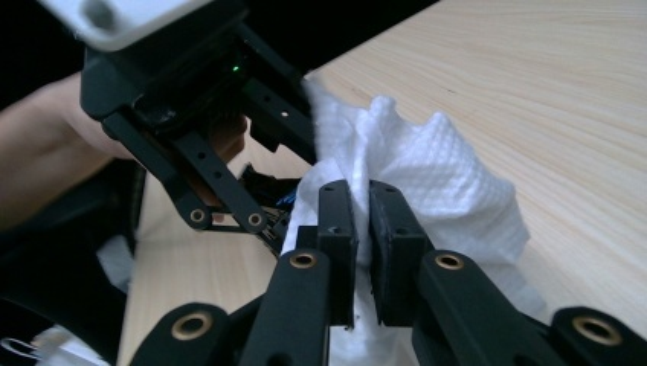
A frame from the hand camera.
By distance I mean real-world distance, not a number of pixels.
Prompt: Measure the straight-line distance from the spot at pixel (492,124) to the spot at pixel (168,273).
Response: The Euclidean distance from the spot at pixel (492,124) to the spot at pixel (168,273) measures 293 mm.

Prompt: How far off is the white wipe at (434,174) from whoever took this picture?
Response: Along the camera's viewing axis, the white wipe at (434,174) is 108 mm out.

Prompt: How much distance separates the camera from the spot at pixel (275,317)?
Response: The depth at the spot at pixel (275,317) is 52 mm.

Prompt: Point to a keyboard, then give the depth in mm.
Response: I can't see the keyboard here.

